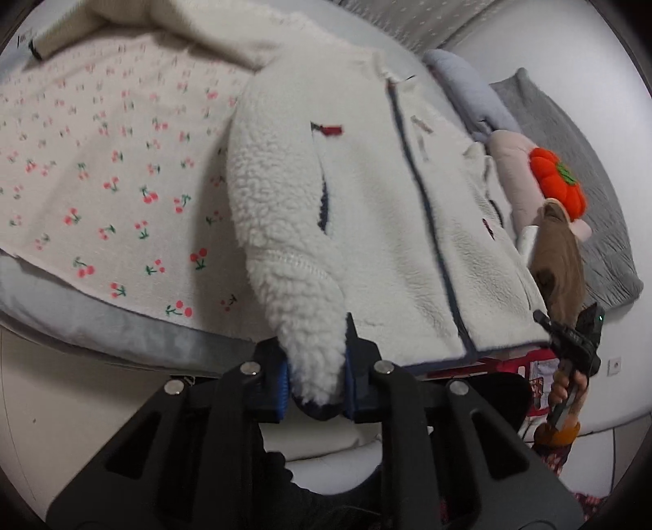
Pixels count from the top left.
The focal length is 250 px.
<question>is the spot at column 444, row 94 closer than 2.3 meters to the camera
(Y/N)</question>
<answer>Y</answer>
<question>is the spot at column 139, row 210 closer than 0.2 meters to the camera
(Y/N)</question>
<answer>Y</answer>
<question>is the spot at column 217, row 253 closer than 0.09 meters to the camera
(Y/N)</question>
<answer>N</answer>
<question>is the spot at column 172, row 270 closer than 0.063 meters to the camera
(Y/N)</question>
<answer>N</answer>
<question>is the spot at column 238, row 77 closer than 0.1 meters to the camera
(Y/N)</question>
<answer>N</answer>
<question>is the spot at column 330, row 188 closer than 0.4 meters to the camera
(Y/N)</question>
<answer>Y</answer>
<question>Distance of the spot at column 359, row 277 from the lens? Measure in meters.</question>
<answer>0.212 meters</answer>
